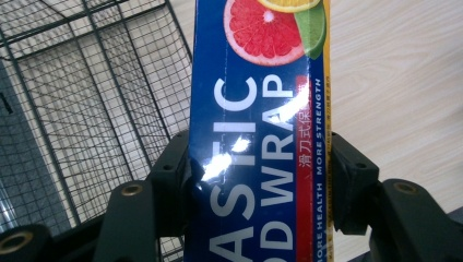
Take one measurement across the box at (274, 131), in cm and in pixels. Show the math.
Actual size ≈ 4.8 cm
Edges: (189, 129), (330, 133)
Apparent size = √((330 − 189)² + (133 − 129)²) = 141 px
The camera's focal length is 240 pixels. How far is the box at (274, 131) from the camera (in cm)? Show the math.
Distance from the camera = focal length × actual size ÷ apparent size = 240 × 4.8 ÷ 141 = 8.2 cm
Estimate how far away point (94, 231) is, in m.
0.066
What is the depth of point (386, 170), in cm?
36.4
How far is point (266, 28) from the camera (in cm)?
8.3
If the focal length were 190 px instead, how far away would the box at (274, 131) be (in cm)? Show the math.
Distance from the camera = focal length × actual size ÷ apparent size = 190 × 4.8 ÷ 141 = 6.5 cm
